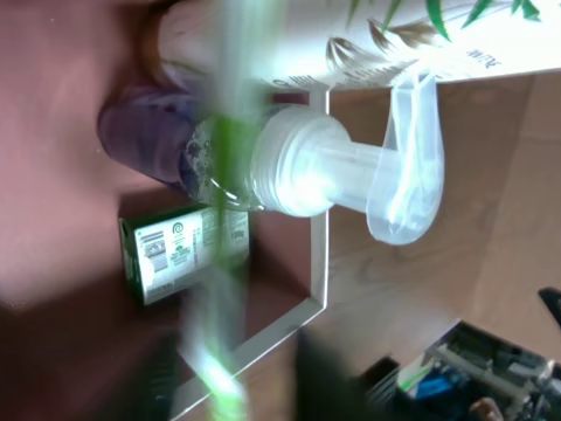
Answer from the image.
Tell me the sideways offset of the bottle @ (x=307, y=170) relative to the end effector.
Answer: 3.0 centimetres right, roughly.
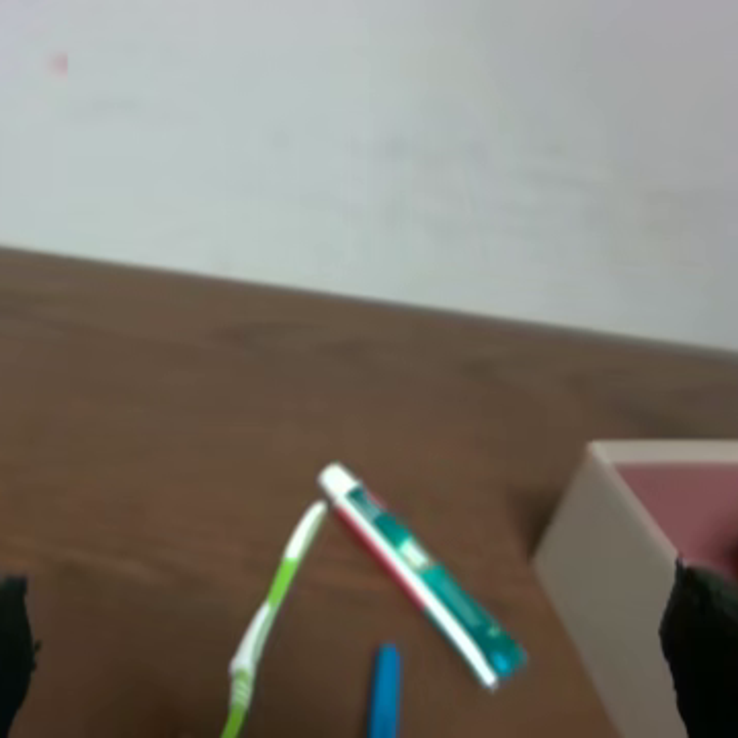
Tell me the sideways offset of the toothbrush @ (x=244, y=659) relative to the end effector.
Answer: 4.0 centimetres left, roughly.
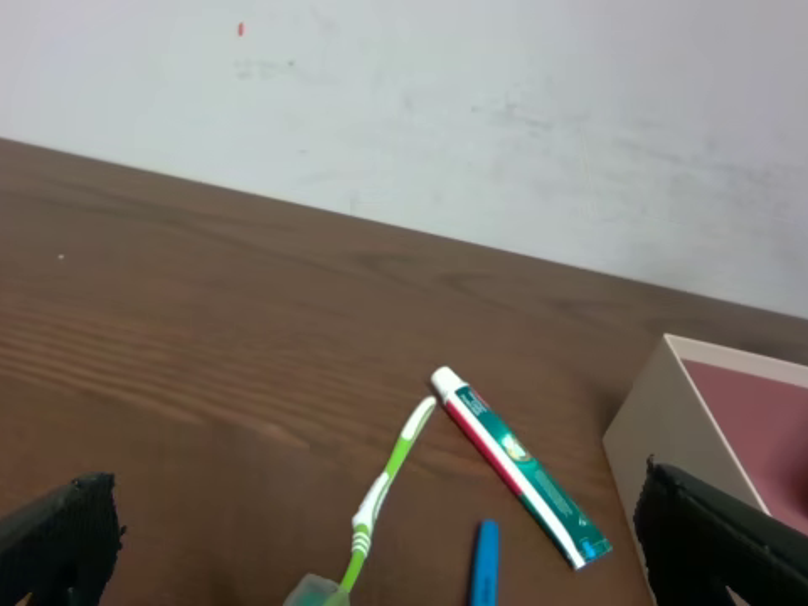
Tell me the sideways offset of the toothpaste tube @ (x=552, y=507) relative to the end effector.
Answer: 10.2 centimetres right, roughly.
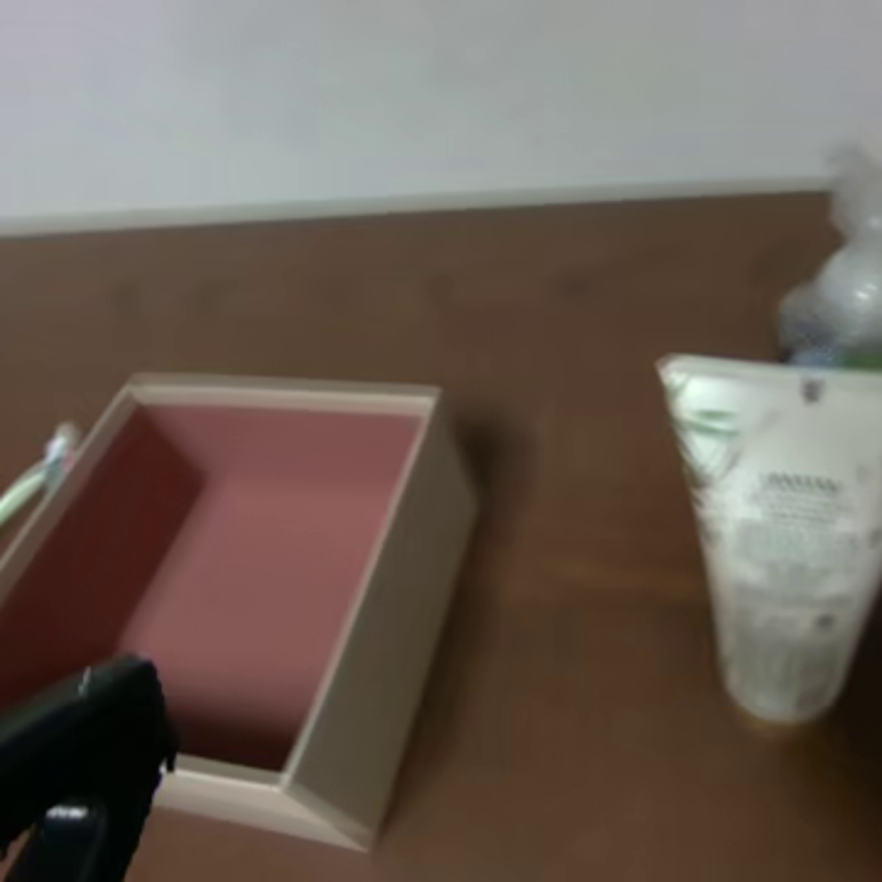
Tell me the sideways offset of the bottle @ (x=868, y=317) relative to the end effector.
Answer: 14.1 centimetres right, roughly.
